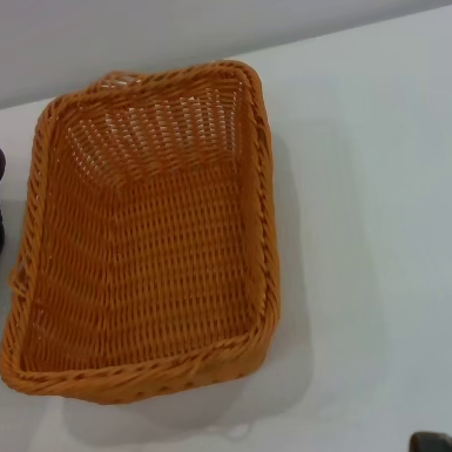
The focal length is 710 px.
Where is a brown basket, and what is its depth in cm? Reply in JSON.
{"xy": [146, 235], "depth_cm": 59.1}
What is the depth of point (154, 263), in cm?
57.5
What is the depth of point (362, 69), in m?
0.632
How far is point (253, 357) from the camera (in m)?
0.471
